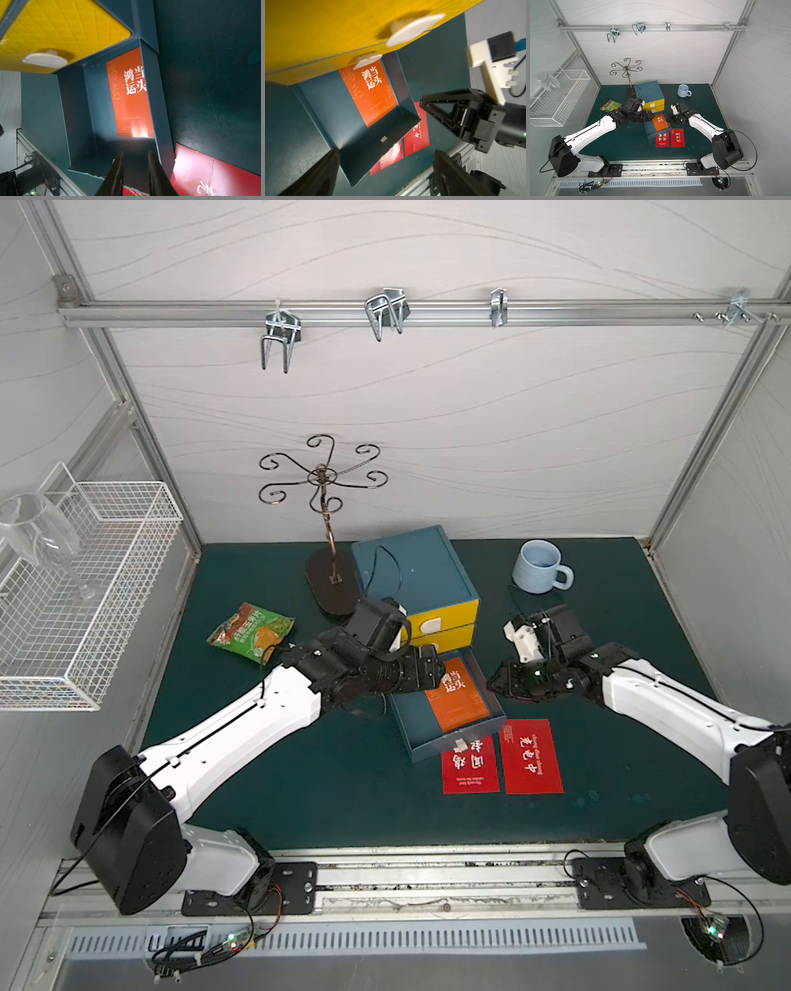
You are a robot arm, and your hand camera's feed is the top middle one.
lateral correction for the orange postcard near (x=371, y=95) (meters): left 0.037
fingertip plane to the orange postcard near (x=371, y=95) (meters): 0.168
